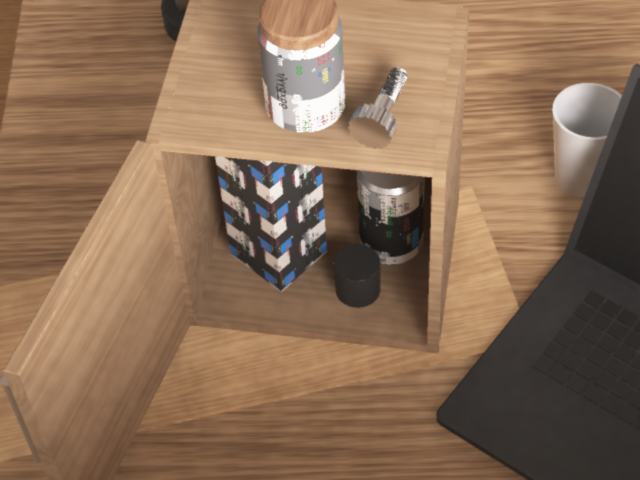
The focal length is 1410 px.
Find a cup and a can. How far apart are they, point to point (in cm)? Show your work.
Cup: pixel (582, 119), depth ≈ 150.1 cm
Can: pixel (391, 214), depth ≈ 138.1 cm
Difference in the image plane ≈ 23.3 cm
Depth difference = 150.1 - 138.1 = 12.0 cm
Straight-line distance = √(difference in the image plane² + depth difference²) = √(23.3² + 12.0²) = 26.2 cm
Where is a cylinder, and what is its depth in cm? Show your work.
Pixel: (357, 275)
Edge pixels: (356, 244), (358, 307)
Size in pixels = √((358 - 356)² + (307 - 244)²) = 63 px
True size ≈ 6.3 cm
Distance = focal length × true size / size in pixels = 1410 × 6.3 / 63 = 141.0 cm
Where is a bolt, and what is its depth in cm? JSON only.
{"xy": [378, 116], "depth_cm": 116.4}
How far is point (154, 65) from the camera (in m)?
1.659
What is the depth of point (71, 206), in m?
1.536
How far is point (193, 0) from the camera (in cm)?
130.8
